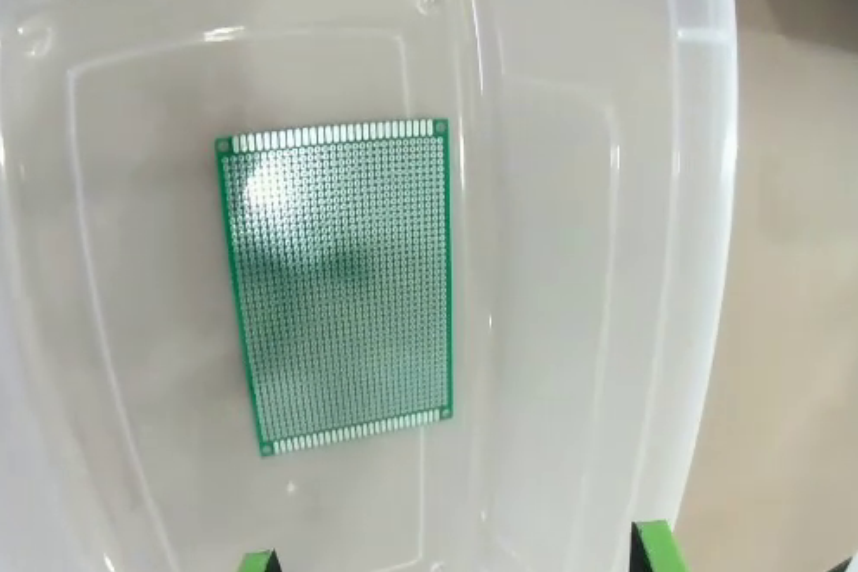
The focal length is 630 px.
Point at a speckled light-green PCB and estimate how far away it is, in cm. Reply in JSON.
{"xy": [336, 282], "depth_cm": 22.6}
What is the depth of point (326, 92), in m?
0.196
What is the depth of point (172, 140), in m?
0.187
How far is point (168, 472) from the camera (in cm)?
23.7
